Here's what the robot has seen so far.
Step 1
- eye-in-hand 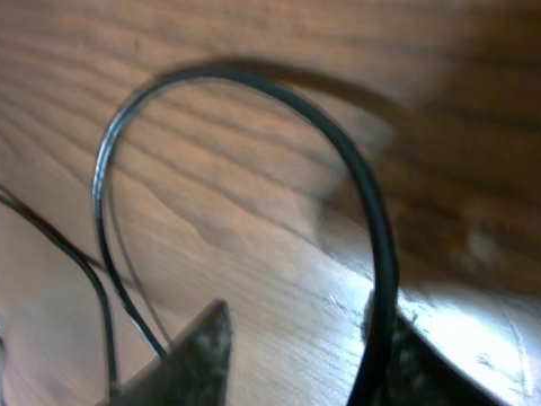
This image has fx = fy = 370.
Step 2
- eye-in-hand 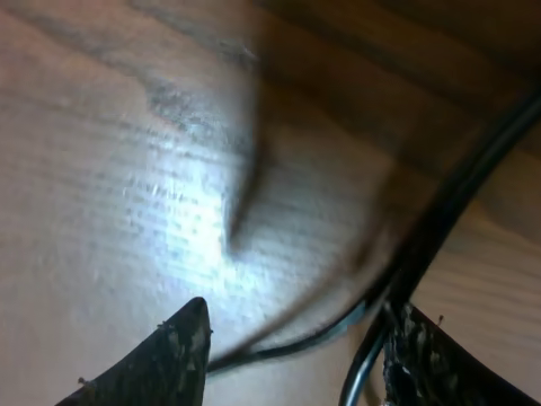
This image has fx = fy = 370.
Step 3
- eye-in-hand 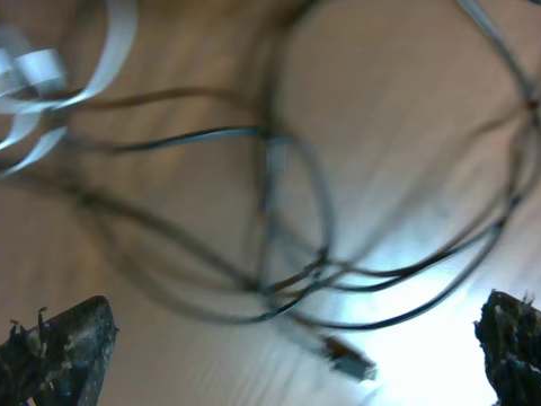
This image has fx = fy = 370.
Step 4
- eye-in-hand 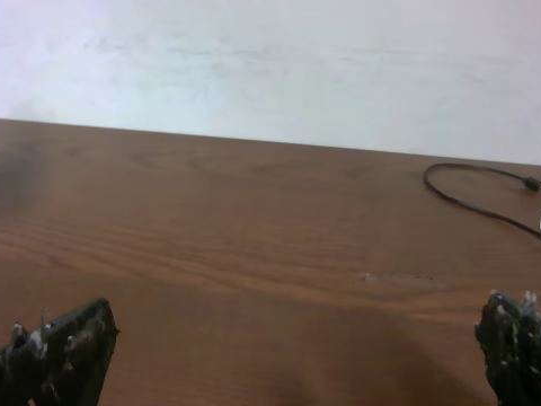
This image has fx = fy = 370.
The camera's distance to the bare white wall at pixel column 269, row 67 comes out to 569mm.
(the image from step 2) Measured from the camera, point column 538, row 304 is 110mm away.
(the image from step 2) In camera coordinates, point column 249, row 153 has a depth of 95mm.
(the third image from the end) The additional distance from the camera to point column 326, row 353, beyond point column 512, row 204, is 31mm.
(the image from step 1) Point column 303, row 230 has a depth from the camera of 116mm.
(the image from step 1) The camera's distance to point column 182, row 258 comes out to 158mm.
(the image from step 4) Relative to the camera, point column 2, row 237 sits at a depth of 406mm.
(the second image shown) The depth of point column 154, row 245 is 111mm.
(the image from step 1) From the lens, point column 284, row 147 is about 111mm away.
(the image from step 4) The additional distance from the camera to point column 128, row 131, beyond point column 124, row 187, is 174mm.
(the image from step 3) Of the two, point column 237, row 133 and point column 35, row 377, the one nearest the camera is point column 35, row 377.
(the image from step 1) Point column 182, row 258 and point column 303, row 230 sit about 66mm from each other.
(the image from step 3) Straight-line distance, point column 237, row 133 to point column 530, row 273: 237mm.
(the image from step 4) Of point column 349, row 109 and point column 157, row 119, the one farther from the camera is point column 157, row 119.
